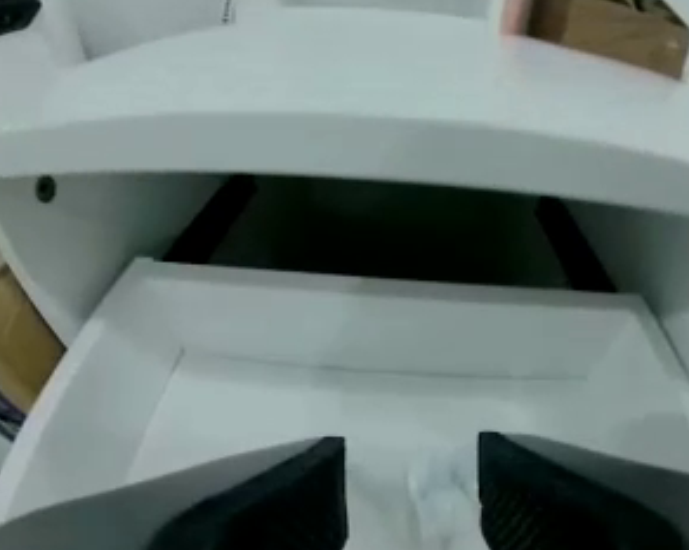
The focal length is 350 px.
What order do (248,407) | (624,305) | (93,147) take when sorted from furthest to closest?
(248,407) > (624,305) > (93,147)

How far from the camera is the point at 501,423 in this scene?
21.5 cm

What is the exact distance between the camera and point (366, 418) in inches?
8.98

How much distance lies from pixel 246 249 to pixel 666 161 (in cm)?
41.4

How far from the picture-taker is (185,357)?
0.27 m

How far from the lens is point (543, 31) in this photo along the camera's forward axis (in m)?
0.38

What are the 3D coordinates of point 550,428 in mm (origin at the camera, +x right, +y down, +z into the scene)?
(139, 108, 207)

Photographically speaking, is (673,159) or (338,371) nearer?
(673,159)

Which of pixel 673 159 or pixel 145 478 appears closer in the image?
pixel 673 159

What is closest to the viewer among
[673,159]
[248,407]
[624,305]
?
[673,159]

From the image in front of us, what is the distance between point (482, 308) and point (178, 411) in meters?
0.21

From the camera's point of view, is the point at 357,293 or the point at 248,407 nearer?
the point at 357,293

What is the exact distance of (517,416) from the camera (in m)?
0.22

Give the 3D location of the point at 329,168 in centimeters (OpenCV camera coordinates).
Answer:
(-0.4, -2.6, 8.7)

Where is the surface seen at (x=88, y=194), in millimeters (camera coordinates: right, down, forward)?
(-150, -46, 190)

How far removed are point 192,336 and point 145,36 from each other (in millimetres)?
658

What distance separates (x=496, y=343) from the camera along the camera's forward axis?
215 millimetres

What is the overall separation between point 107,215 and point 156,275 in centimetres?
4.8

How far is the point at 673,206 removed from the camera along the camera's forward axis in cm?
7.2

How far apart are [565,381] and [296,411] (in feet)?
0.65

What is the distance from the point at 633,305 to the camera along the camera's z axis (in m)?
0.19

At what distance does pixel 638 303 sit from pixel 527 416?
4.37 inches

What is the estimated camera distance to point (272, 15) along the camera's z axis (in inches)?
14.42
